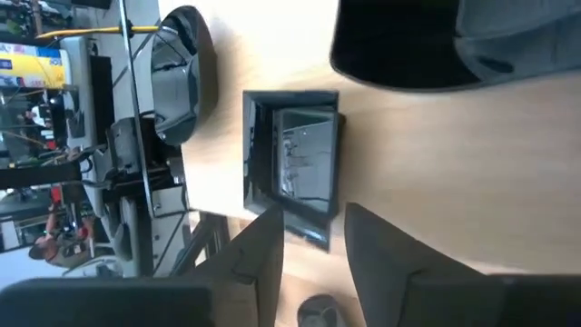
### Checking: how far is the square plate @ (292, 163) from my camera right now? Reply in plain English.
The depth of the square plate @ (292, 163) is 141 millimeters.

### Checking: how far is the spot at (246, 77) from my camera right now? Reply in plain English.
The depth of the spot at (246, 77) is 167 millimeters.

### Checking: how far is the spot at (505, 188) from my camera right now? Reply in plain English.
The depth of the spot at (505, 188) is 79 millimeters.

### Checking: how far is the spot at (36, 295) from my camera right now? Reply in plain English.
The depth of the spot at (36, 295) is 34 millimeters.

### Checking: how far is the spot at (205, 250) from my camera right now? Reply in plain English.
The depth of the spot at (205, 250) is 533 millimeters.

### Checking: how far is the spot at (82, 65) from my camera right now? Reply in plain English.
The depth of the spot at (82, 65) is 706 millimeters.

### How much farther from the viewer is the spot at (355, 225) than the spot at (548, 308)? Reply in plain English.
How much farther the spot at (355, 225) is than the spot at (548, 308) from the camera: 57 millimeters.

